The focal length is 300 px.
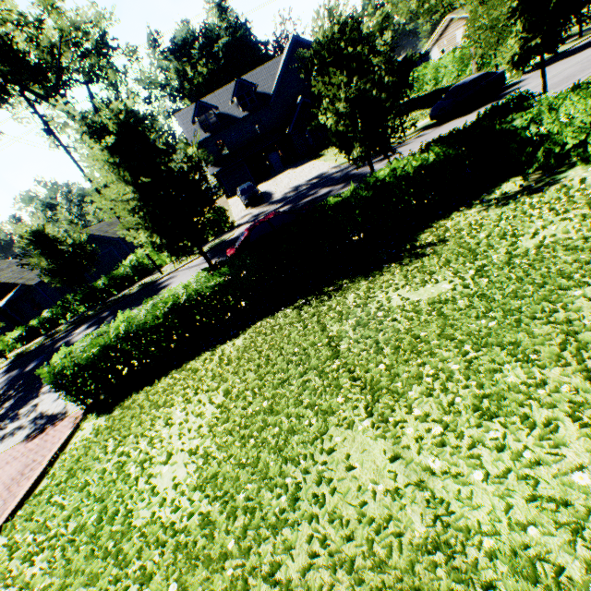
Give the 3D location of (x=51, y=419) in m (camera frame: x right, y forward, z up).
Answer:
(-7.99, 9.66, -4.06)

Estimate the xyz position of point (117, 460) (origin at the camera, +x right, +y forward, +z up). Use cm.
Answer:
(-325, 541, -302)

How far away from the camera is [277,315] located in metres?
7.86

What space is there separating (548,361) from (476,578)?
219 centimetres

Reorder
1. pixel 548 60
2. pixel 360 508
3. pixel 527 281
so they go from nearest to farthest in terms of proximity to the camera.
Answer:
pixel 360 508
pixel 527 281
pixel 548 60

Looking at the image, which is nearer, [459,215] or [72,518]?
[72,518]

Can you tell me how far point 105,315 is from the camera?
1919 cm

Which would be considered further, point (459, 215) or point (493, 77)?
point (493, 77)

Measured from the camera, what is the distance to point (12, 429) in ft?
34.1

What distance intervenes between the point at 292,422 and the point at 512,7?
15.3 m

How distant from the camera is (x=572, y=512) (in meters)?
1.91

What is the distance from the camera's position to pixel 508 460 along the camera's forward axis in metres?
2.39

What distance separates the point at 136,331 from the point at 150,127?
6410mm

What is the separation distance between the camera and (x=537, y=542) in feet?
6.12

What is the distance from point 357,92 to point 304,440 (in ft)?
31.4

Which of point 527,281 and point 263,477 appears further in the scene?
point 527,281

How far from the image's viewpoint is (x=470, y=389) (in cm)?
311

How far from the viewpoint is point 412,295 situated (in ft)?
17.8

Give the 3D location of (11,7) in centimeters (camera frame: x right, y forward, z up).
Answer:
(-1611, 1677, 1632)

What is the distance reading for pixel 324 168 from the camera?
86.1 feet

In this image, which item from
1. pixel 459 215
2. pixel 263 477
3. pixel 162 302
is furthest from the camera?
pixel 162 302

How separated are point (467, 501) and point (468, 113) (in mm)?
23437

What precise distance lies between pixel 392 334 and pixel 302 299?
12.0 feet
